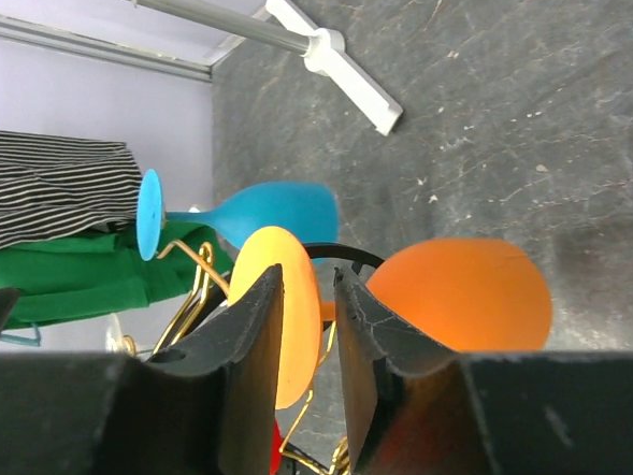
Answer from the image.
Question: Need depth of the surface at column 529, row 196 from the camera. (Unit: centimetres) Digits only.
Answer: 35

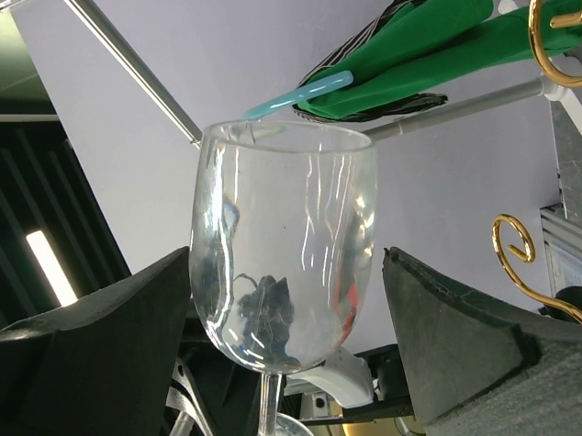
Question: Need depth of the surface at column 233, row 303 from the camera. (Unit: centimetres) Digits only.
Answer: 12

